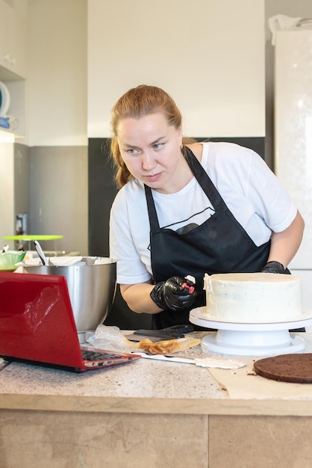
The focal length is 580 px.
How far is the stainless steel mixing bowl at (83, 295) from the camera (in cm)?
128.7
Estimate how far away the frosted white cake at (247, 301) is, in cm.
120.3
